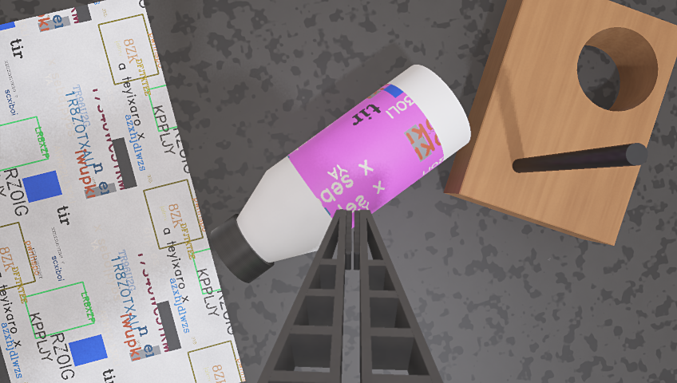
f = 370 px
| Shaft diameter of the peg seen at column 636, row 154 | 0.7 cm |
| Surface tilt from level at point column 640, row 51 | 90° |
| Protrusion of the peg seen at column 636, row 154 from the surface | 6.7 cm |
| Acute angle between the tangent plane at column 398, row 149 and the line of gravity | 78° |
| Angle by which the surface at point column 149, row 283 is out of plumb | 90° |
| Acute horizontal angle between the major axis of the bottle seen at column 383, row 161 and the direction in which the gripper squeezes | 37° |
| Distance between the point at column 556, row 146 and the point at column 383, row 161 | 9.0 cm |
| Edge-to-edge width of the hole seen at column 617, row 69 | 4.1 cm |
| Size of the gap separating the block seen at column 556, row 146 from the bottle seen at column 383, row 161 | 0.5 cm |
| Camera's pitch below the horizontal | 87° |
